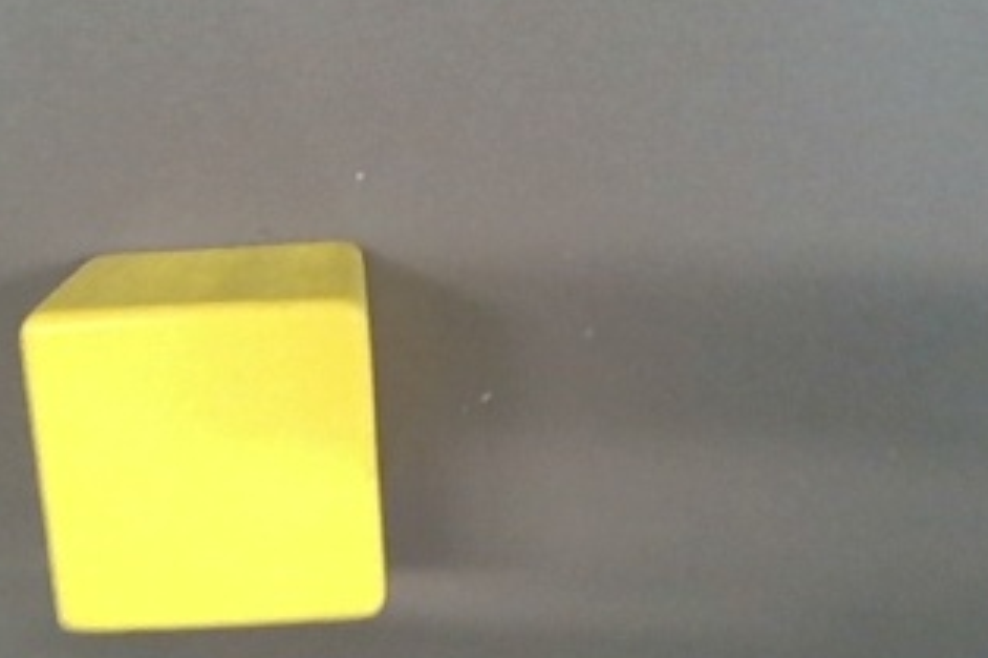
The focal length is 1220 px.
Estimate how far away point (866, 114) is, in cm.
21.1
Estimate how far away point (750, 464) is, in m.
0.226
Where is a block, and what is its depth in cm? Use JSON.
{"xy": [209, 436], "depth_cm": 17.3}
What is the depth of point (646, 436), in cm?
22.5
